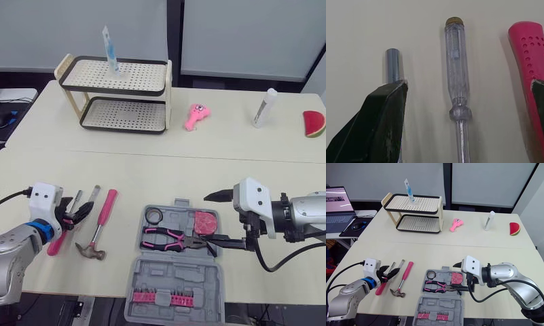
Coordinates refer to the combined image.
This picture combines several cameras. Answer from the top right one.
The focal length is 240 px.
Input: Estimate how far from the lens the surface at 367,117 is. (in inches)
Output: 2.8 in
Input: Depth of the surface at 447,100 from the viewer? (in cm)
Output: 14.5 cm
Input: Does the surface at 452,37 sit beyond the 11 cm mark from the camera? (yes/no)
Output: yes
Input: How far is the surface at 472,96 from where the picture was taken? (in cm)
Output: 14.4 cm
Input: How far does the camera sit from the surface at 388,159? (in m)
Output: 0.077 m
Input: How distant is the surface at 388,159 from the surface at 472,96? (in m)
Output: 0.078 m
